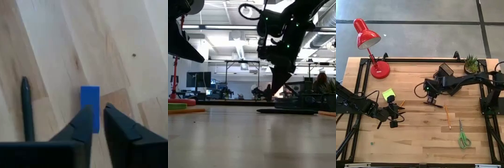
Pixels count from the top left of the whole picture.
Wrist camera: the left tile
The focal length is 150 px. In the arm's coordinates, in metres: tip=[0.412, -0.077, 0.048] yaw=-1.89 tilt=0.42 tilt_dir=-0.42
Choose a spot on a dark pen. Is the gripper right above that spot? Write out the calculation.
Dark pen: at (27, 112)
Going straight down, the gripper lands at: (92, 104)
Gap right in the picture: about -0.067 m
Gap up in the picture: about -0.007 m
Picture right, in the arm's axes = (cos(yaw), sin(yaw)) = (cos(-1.89), sin(-1.89)) = (-0.314, -0.949)
Picture up, in the arm's axes = (-sin(yaw), cos(yaw)) = (0.949, -0.314)
Move = gap right * picture right + gap up * picture up = -0.067 * (-0.314, -0.949) + (-0.007) * (0.949, -0.314) = (0.014, 0.066) m
Goal = tip + move = (0.412, -0.077) + (0.014, 0.066) = (0.426, -0.011) m
Distance to move = sqrt(0.014^2 + 0.066^2) = 0.067 m
Lined up (within 0.02 m)? 0.067 >= 0.02, so no
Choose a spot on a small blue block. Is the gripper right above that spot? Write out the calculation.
Small blue block: at (90, 96)
Going straight down, the gripper lands at: (92, 104)
Gap right in the picture: about -0.003 m
Gap up in the picture: about 0.009 m
Picture right, in the arm's axes = (cos(yaw), sin(yaw)) = (cos(-1.89), sin(-1.89)) = (-0.314, -0.949)
Picture up, in the arm's axes = (-sin(yaw), cos(yaw)) = (0.949, -0.314)
Move = gap right * picture right + gap up * picture up = -0.003 * (-0.314, -0.949) + 0.009 * (0.949, -0.314) = (0.009, 0.000) m
Goal = tip + move = (0.412, -0.077) + (0.009, 0.000) = (0.421, -0.077) m
Distance to move = sqrt(0.009^2 + 0.000^2) = 0.009 m
Lined up (within 0.02 m)? 0.009 < 0.02, so yes
